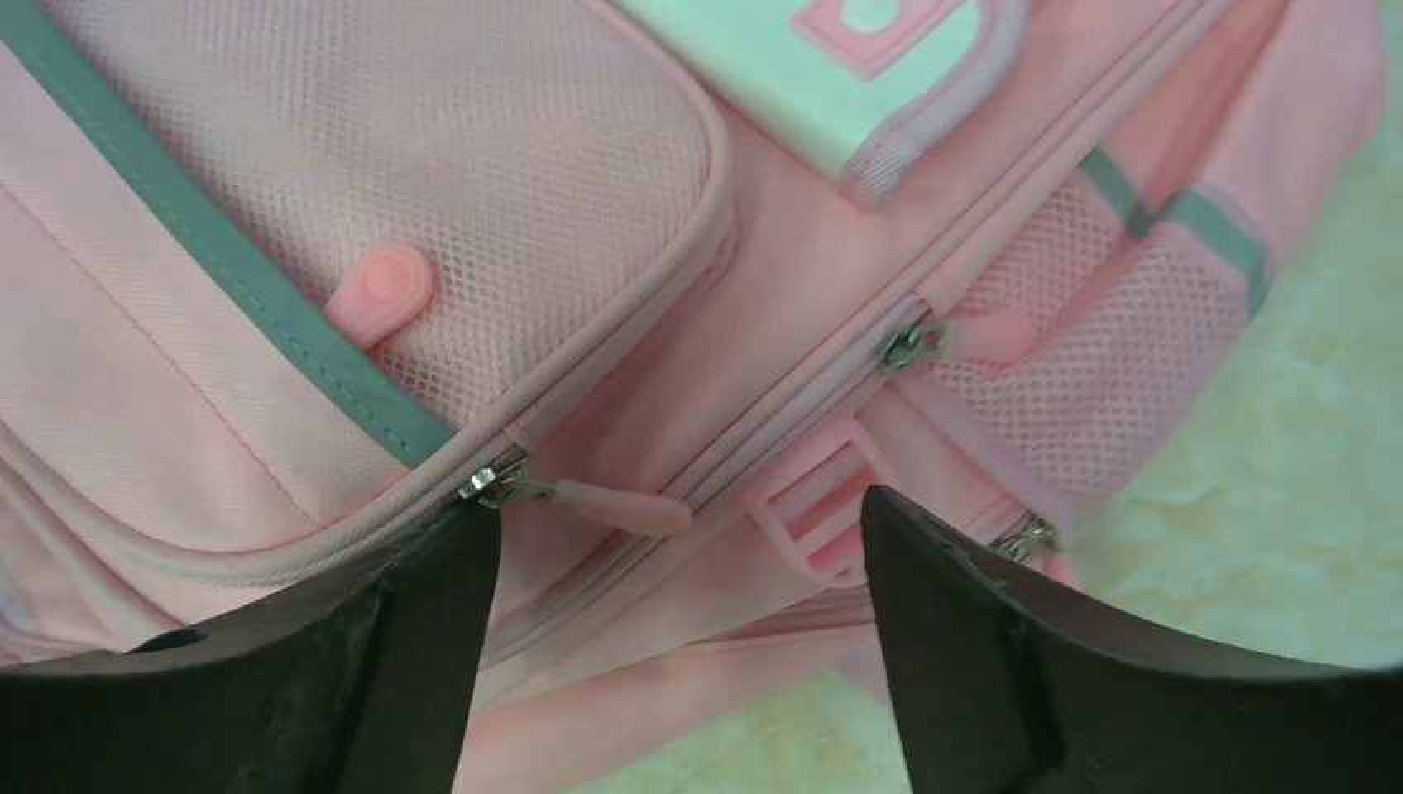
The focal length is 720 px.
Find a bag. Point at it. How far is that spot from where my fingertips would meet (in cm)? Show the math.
Where the fingertips would meet: at (683, 500), depth: about 14.9 cm
Bag: at (426, 268), depth: about 12.7 cm
Forward = object depth - fingertip depth = 12.7 - 14.9 = -2.2 cm
Right of the fingertips: about -4.5 cm
Down from the fingertips: about -4.4 cm
Distance = sqrt(forward^2 + right^2 + down^2) = sqrt((-2.2)^2 + (-4.5)^2 + (-4.4)^2) = 6.7 cm
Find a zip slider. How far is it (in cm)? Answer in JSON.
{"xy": [656, 516], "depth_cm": 14.9}
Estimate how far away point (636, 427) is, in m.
0.151
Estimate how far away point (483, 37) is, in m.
0.153
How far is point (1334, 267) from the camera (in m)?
0.221
